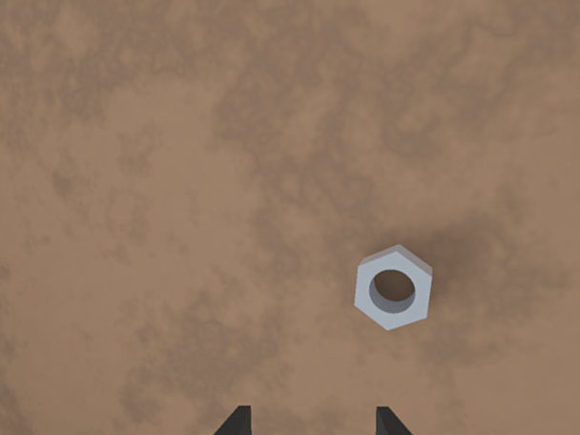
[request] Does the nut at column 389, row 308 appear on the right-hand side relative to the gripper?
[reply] yes
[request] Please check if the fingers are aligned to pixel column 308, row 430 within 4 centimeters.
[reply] no
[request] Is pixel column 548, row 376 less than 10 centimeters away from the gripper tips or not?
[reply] no
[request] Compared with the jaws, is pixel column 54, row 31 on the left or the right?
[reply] Compared with the jaws, pixel column 54, row 31 is off to the left.
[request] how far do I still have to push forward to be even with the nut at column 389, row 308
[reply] The forward offset of the nut at column 389, row 308 from the gripper's fingertips along the gripper's axis is 7.8 centimeters.
